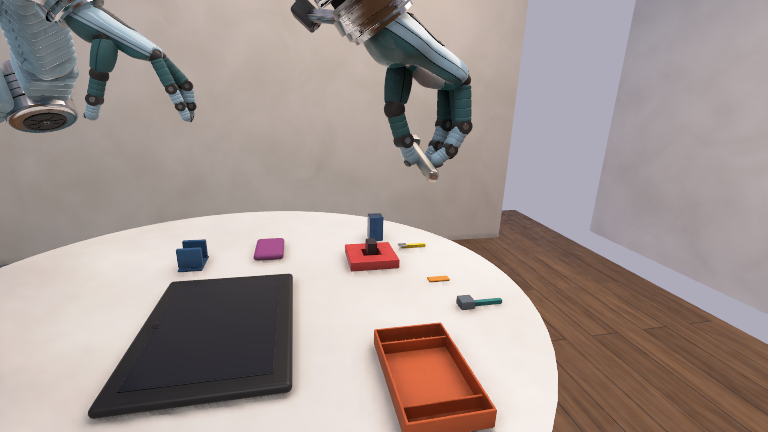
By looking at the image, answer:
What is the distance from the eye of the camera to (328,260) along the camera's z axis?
0.730 m

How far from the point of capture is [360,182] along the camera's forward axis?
261.7 centimetres

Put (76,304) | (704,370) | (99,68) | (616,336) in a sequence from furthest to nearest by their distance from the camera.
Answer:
(616,336) → (704,370) → (76,304) → (99,68)

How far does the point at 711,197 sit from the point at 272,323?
271.5 centimetres

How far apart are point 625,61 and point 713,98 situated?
2.435ft

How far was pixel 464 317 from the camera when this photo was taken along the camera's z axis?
1.819 feet

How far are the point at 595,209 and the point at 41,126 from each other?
3.388 m

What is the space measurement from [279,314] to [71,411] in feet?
0.748

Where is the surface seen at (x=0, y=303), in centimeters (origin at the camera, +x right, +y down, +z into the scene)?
(-55.5, 12.7, 55.5)

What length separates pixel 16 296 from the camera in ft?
1.885

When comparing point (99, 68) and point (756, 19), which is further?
point (756, 19)

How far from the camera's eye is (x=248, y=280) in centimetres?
61.3

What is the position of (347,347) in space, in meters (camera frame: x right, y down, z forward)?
(-0.046, 0.165, 0.481)

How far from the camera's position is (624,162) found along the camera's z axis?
111.60 inches

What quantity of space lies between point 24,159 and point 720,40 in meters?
3.973

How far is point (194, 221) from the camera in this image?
3.027ft

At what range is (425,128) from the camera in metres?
2.603

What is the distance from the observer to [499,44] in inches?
100.06

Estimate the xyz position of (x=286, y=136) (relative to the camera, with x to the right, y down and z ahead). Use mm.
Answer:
(-615, -502, 2422)

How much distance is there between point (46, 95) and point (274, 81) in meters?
1.828

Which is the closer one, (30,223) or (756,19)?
(756,19)

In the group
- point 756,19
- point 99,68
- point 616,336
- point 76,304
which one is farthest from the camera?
point 756,19
